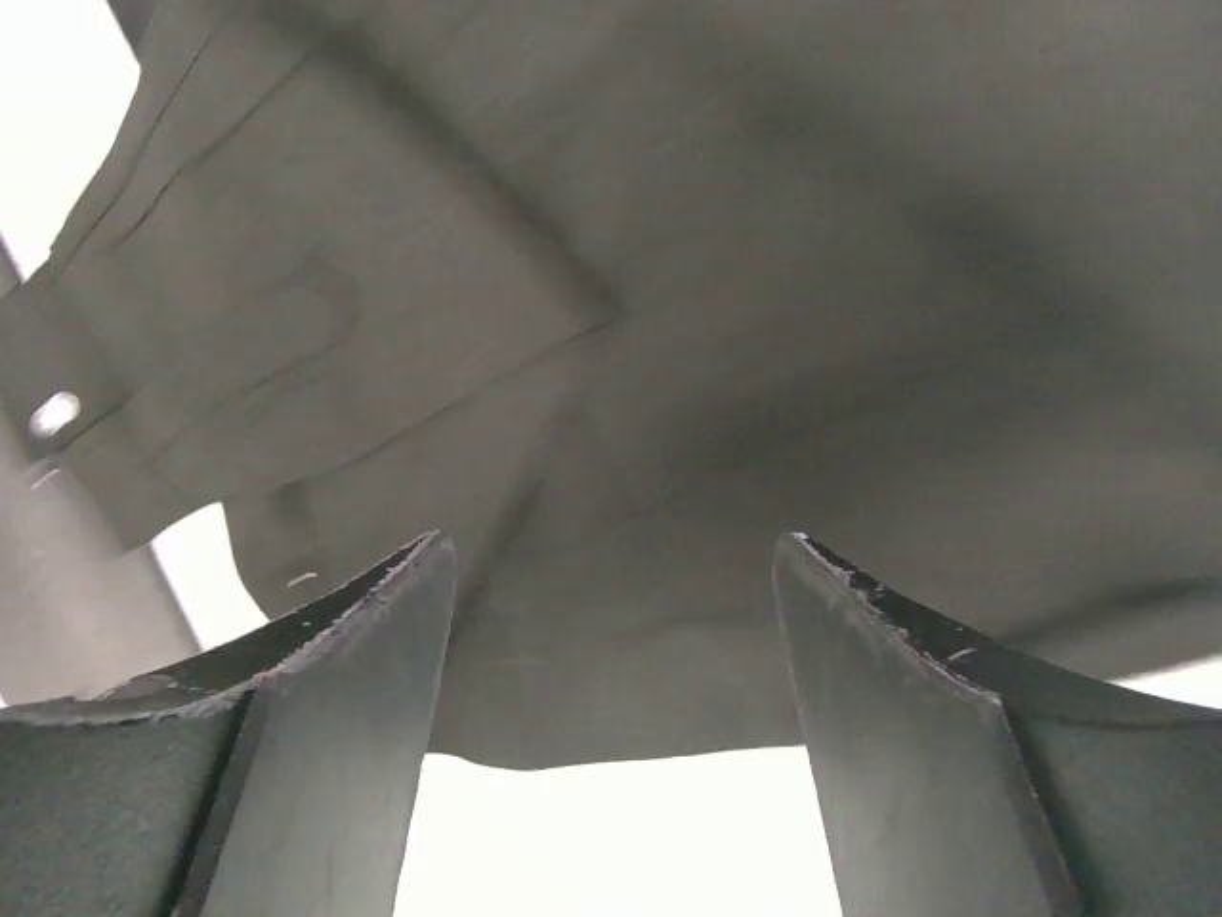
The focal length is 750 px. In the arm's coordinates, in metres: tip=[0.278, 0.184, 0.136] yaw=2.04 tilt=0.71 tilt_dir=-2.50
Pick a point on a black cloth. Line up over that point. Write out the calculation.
Black cloth: at (613, 291)
Spot straight below the gripper: (666, 450)
Gap right in the picture ≈ -0.018 m
Gap up in the picture ≈ 0.054 m
Picture right, in the arm's axes = (cos(yaw), sin(yaw)) = (cos(2.04), sin(2.04)) = (-0.452, 0.892)
Picture up, in the arm's axes = (-sin(yaw), cos(yaw)) = (-0.892, -0.452)
Move = gap right × picture right + gap up × picture up = -0.018 × (-0.452, 0.892) + 0.054 × (-0.892, -0.452) = (-0.040, -0.040) m
New position = tip + move = (0.278, 0.184) + (-0.040, -0.040) = (0.238, 0.144) m
Distance to move = √((-0.040)² + (-0.040)²) = 0.057 m
Lined up before the move (within 0.02 m)? 0.057 ≥ 0.02, so no
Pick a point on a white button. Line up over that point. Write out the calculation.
White button: at (62, 409)
Spot straight below the gripper: (666, 450)
Gap right in the picture ≈ -0.244 m
Gap up in the picture ≈ 0.012 m
Picture right, in the arm's axes = (cos(yaw), sin(yaw)) = (cos(2.04), sin(2.04)) = (-0.452, 0.892)
Picture up, in the arm's axes = (-sin(yaw), cos(yaw)) = (-0.892, -0.452)
Move = gap right × picture right + gap up × picture up = -0.244 × (-0.452, 0.892) + 0.012 × (-0.892, -0.452) = (0.100, -0.223) m
New position = tip + move = (0.278, 0.184) + (0.100, -0.223) = (0.378, -0.039) m
Distance to move = √(0.100² + (-0.223)²) = 0.244 m
Lined up before the move (within 0.02 m)? 0.244 ≥ 0.02, so no
